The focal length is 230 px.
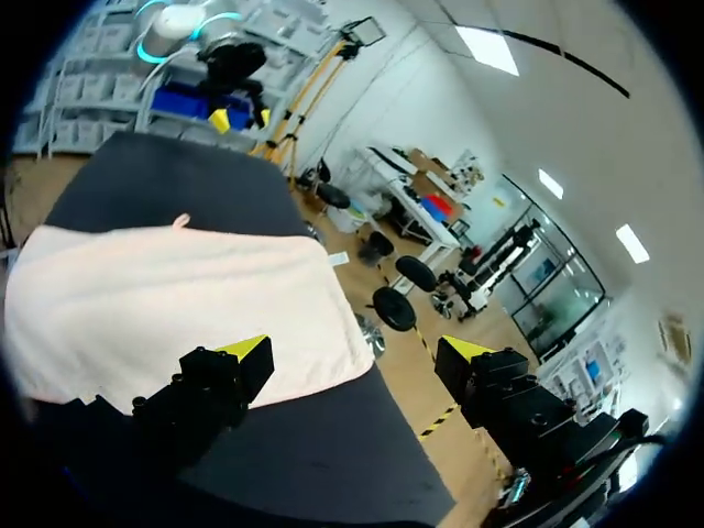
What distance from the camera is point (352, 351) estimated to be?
0.396 m

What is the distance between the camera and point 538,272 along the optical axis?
357.7 cm

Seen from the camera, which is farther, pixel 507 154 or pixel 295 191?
pixel 507 154

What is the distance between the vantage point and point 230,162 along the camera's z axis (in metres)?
0.609

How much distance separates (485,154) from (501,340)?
3208mm

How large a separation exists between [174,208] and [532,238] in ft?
10.118

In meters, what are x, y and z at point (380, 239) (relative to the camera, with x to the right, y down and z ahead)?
(0.202, -0.207, 2.093)

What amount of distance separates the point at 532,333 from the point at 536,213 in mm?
2436

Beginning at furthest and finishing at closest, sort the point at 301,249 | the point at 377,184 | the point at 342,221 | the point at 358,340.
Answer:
the point at 377,184, the point at 342,221, the point at 301,249, the point at 358,340

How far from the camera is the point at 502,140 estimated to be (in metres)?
3.107

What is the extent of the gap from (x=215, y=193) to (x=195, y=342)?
1.277 feet

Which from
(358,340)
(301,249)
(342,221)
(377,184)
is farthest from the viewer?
(377,184)

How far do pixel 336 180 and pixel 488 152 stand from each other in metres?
3.000

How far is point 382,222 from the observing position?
10.275ft

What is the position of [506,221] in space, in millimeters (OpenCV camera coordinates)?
(3188, -866, 4178)

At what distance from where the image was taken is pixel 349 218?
7.120 ft

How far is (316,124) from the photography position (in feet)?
6.615

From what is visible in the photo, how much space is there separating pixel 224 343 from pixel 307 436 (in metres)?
0.172

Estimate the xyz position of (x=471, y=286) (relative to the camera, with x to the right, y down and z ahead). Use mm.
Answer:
(1365, 294, 2542)

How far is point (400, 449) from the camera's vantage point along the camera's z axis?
29.4cm

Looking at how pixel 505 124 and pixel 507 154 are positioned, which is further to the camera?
pixel 507 154

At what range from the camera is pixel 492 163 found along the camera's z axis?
3717 mm

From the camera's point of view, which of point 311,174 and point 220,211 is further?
point 311,174
